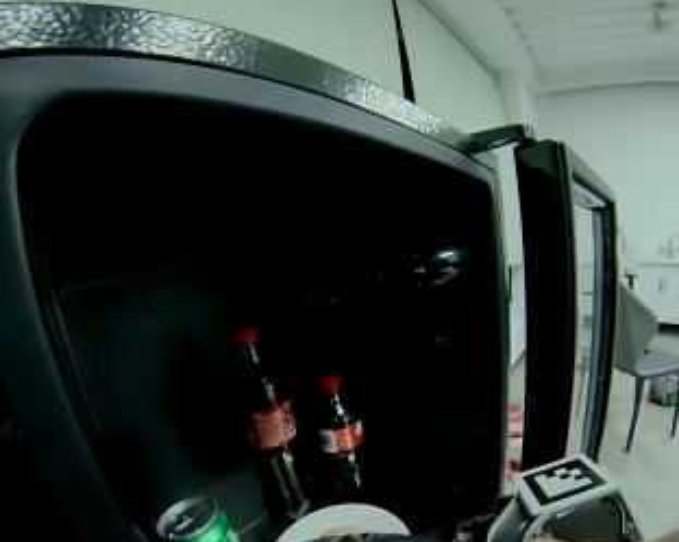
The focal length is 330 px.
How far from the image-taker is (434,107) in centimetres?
186.1

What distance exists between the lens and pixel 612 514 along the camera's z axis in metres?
0.143

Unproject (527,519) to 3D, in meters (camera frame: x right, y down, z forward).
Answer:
(0.128, 0.158, 0.157)

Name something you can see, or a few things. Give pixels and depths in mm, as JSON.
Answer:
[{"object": "green can", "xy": [192, 532], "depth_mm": 204}, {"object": "plate", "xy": [340, 523], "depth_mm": 308}]

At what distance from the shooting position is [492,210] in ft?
0.969

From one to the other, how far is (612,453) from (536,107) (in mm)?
3622

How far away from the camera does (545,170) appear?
26.8 cm

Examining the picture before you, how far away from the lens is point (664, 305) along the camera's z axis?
258.1 centimetres

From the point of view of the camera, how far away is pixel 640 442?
113.0 cm

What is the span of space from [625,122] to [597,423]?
13.037ft

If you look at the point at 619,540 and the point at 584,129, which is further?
the point at 584,129

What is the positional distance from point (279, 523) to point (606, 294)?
638mm

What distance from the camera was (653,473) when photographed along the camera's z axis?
0.905m

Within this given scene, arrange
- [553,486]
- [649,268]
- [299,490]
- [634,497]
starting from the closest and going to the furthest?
[553,486] < [299,490] < [634,497] < [649,268]

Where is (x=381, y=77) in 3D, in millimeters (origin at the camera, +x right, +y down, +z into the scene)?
(181, -912, 1532)

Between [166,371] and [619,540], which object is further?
[166,371]

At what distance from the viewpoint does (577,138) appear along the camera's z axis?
3200mm

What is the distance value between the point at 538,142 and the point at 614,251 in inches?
14.33
